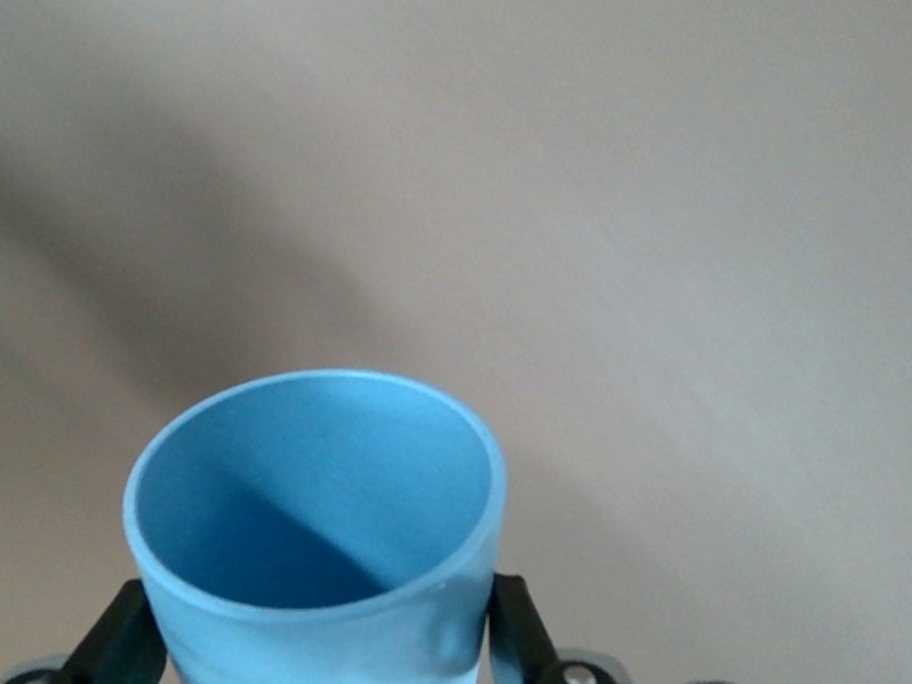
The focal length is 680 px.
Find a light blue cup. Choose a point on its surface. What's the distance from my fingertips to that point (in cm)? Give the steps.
Where the fingertips would meet: at (326, 598), depth ~ 16.4 cm
Light blue cup: at (314, 516), depth ~ 18.1 cm
Ahead = object depth - fingertip depth = 18.1 - 16.4 = 1.7 cm
Right of the fingertips ~ -0.4 cm
Down from the fingertips ~ -1.6 cm
Distance = sqrt(ahead**2 + right**2 + down**2) = sqrt(1.7**2 + (-0.4)**2 + (-1.6)**2) = 2.4 cm
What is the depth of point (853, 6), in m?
0.28
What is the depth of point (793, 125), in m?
0.29
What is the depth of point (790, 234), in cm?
30.4
